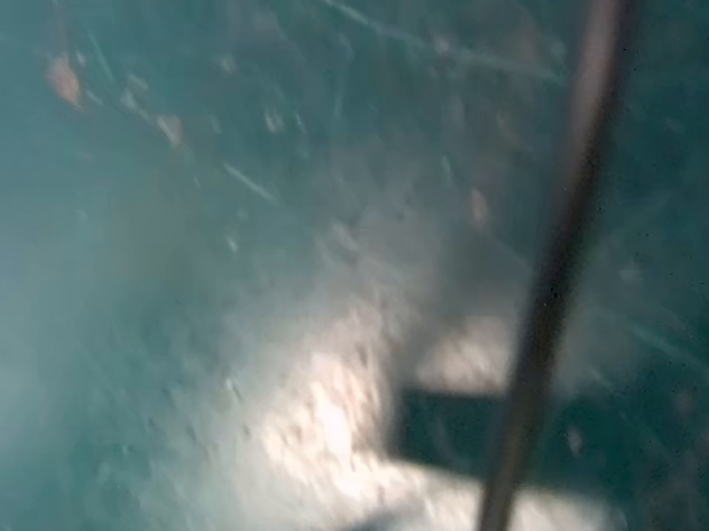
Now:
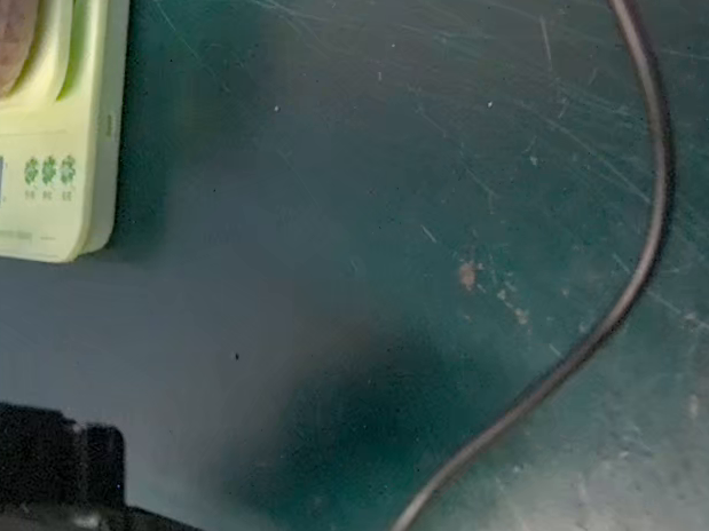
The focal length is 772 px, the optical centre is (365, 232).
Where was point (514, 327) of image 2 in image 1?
[164, 153]
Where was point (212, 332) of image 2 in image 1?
out of view
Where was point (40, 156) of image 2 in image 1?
out of view
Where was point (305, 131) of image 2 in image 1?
out of view
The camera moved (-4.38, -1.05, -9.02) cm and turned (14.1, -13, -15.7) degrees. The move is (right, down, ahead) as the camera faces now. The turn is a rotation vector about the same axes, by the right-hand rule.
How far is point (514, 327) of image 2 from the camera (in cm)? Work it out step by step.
Same point in image 1: (164, 153)
Lens distortion: small
Corrected for the turn = (164, 153) rotated by (-14.1, 13, 15.7) degrees = (344, 315)
Shift in x = 344 - 514 = -170 px
Pixels from centre = 344 - 365 = -21 px
Depth = (focal length * move right - pixels from centre * move ahead) / shift = (772 * (-4.38) - (-21) * (-9.02)) / (-170) = (-3381.36 - 189.42) / (-170) = -3570.78 / (-170) = 21.0 cm
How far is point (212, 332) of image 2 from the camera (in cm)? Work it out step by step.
Same point in image 1: out of view, so can't triangulate
Estimated depth ~ 28.3 cm
